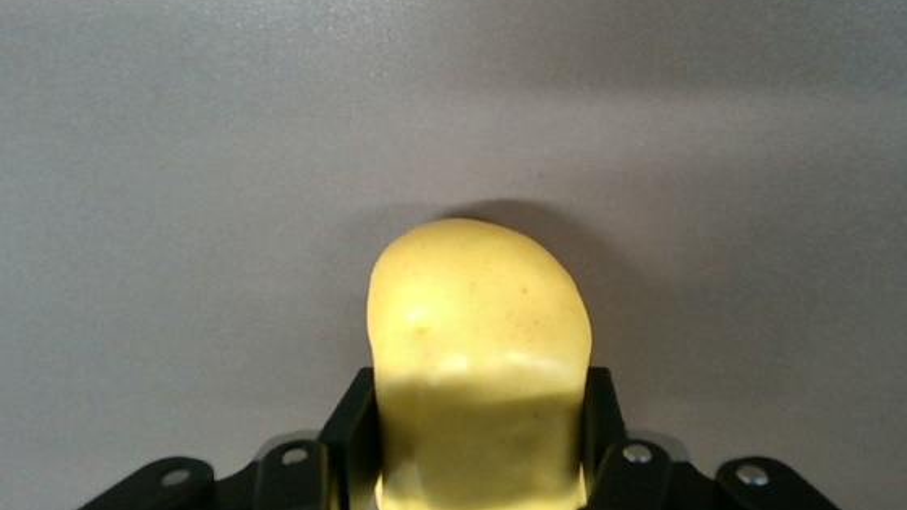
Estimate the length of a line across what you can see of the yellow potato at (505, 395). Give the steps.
Real size ≈ 4.5 cm
Opposite edges: (376, 395), (583, 395)
Apparent size = 583 − 376 = 207 px
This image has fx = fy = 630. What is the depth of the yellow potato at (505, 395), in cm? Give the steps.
Depth = focal length × real size / apparent size = 630 × 4.5 / 207 = 13.7 cm
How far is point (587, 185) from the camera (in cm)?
15.6
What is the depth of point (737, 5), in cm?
14.1
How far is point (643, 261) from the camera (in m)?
0.161
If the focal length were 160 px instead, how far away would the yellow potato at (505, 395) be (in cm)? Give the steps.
Depth = focal length × real size / apparent size = 160 × 4.5 / 207 = 3.5 cm
